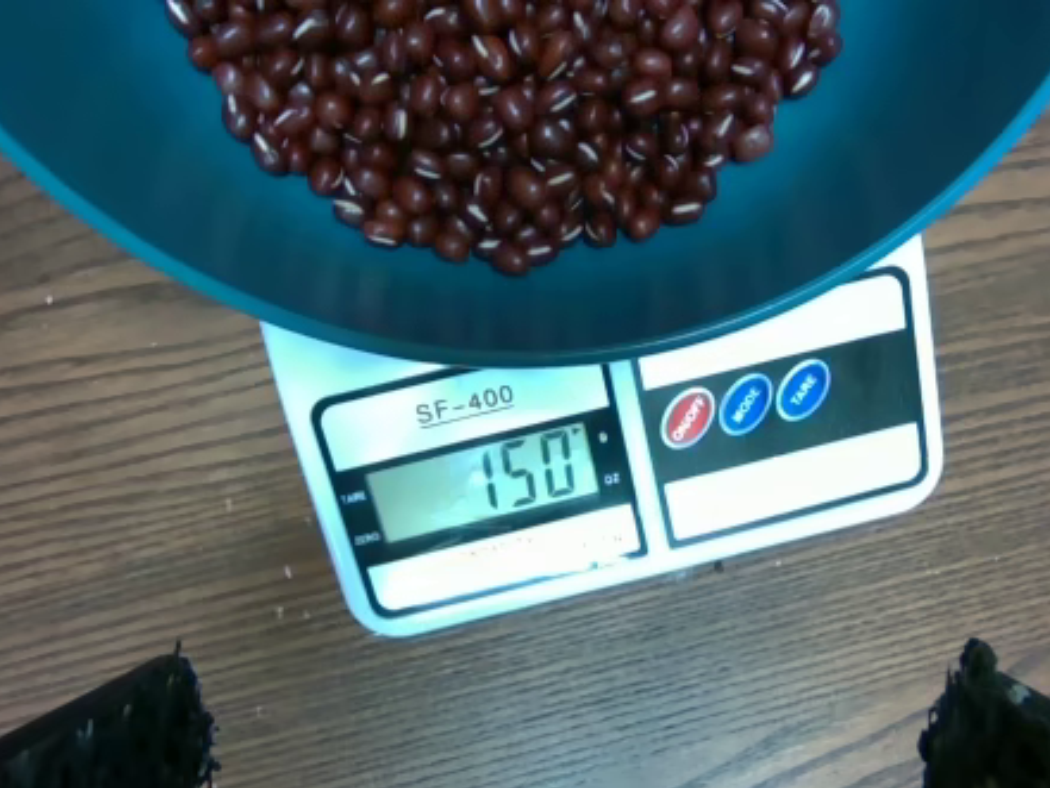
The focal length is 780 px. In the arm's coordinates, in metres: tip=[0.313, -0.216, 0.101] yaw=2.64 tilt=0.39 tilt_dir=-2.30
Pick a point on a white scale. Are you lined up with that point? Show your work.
White scale: at (522, 486)
Spot straight below the gripper: (548, 539)
Offset right in the image ≈ -0.007 m
Offset up in the image ≈ 0.012 m
Image right, in the arm's axes = (cos(yaw), sin(yaw)) = (cos(2.64), sin(2.64)) = (-0.877, 0.481)
Image up, in the arm's axes = (-sin(yaw), cos(yaw)) = (-0.481, -0.877)
Move = offset right × image right + offset up × image up = -0.007 × (-0.877, 0.481) + 0.012 × (-0.481, -0.877) = (0.000, -0.014) m
Target = tip + move = (0.313, -0.216) + (0.000, -0.014) = (0.313, -0.230) m
Length of the move = √(0.000² + (-0.014)²) = 0.014 m
Lined up (within 0.02 m)? 0.014 < 0.02, so yes
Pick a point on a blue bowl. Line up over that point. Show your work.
Blue bowl: at (67, 74)
Spot straight below the gripper: (548, 539)
Offset right in the image ≈ -0.072 m
Offset up in the image ≈ 0.081 m
Image right, in the arm's axes = (cos(yaw), sin(yaw)) = (cos(2.64), sin(2.64)) = (-0.877, 0.481)
Image up, in the arm's axes = (-sin(yaw), cos(yaw)) = (-0.481, -0.877)
Move = offset right × image right + offset up × image up = -0.072 × (-0.877, 0.481) + 0.081 × (-0.481, -0.877) = (0.024, -0.106) m
Target = tip + move = (0.313, -0.216) + (0.024, -0.106) = (0.337, -0.322) m
Length of the move = √(0.024² + (-0.106)²) = 0.109 m
Lined up to begin with (within 0.02 m)? 0.109 ≥ 0.02, so no
